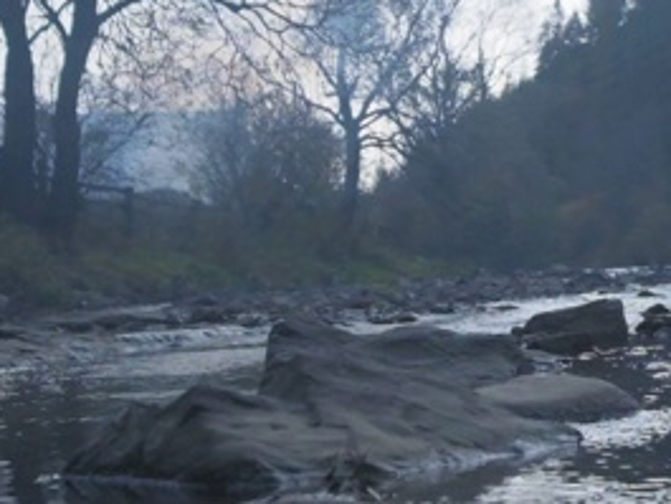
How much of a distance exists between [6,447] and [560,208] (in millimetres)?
59700

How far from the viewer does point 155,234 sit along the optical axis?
2962cm

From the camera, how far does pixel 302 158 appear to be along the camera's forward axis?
41.8 meters

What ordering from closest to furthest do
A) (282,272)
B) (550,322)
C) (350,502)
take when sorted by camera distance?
(350,502)
(550,322)
(282,272)

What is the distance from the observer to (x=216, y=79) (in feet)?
82.8

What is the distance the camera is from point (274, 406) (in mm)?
7319

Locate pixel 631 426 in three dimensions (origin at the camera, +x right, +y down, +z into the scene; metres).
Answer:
(1.36, 0.80, 7.87)

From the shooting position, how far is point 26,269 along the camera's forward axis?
22490 mm

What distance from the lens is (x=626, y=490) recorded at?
590cm

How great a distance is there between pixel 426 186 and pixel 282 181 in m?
9.35

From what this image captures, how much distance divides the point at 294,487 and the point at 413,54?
43.8 m

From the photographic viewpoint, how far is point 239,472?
6464mm

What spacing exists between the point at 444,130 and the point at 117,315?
3140 cm

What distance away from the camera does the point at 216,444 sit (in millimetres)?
6651

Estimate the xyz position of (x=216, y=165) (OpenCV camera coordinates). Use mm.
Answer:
(-2889, -2109, 42659)

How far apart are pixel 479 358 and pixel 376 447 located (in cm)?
401

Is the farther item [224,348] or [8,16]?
[8,16]

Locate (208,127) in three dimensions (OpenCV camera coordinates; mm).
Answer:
(-3276, -3234, 45417)

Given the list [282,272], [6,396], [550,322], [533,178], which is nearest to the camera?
[6,396]

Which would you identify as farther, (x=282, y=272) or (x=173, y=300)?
(x=282, y=272)

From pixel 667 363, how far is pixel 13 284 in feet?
40.0

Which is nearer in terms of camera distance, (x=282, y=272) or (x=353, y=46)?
(x=353, y=46)

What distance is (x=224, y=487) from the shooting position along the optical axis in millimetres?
6425
